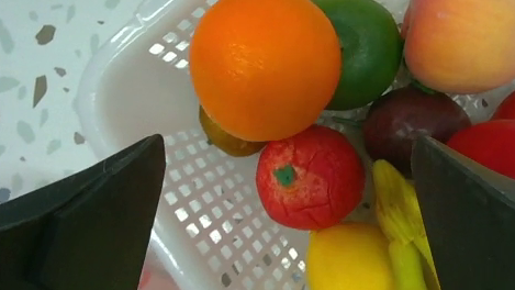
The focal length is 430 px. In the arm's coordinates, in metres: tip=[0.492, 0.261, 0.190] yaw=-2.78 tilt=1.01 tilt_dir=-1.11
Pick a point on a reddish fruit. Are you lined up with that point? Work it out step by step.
Reddish fruit: at (310, 176)
Going straight down, the gripper lands at: (314, 147)
Offset right in the image ≈ -0.003 m
Offset up in the image ≈ -0.016 m
Image right, in the arm's axes = (cos(yaw), sin(yaw)) = (cos(-2.78), sin(-2.78)) = (-0.935, -0.354)
Image up, in the arm's axes = (-sin(yaw), cos(yaw)) = (0.354, -0.935)
Move = offset right × image right + offset up × image up = -0.003 × (-0.935, -0.354) + (-0.016) × (0.354, -0.935) = (-0.003, 0.016) m
Goal = tip + move = (0.492, 0.261) + (-0.003, 0.016) = (0.489, 0.277) m
Distance to move = √((-0.003)² + 0.016²) = 0.016 m
Lined up (within 0.02 m)? 0.016 < 0.02, so yes
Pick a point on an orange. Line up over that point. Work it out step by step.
Orange: at (264, 48)
Going straight down, the gripper lands at: (314, 147)
Offset right in the image ≈ -0.016 m
Offset up in the image ≈ 0.042 m
Image right, in the arm's axes = (cos(yaw), sin(yaw)) = (cos(-2.78), sin(-2.78)) = (-0.935, -0.354)
Image up, in the arm's axes = (-sin(yaw), cos(yaw)) = (0.354, -0.935)
Move = offset right × image right + offset up × image up = -0.016 × (-0.935, -0.354) + 0.042 × (0.354, -0.935) = (0.030, -0.034) m
Goal = tip + move = (0.492, 0.261) + (0.030, -0.034) = (0.522, 0.227) m
Distance to move = √(0.030² + (-0.034)²) = 0.045 m
Lined up to begin with (within 0.02 m)? 0.045 ≥ 0.02, so no
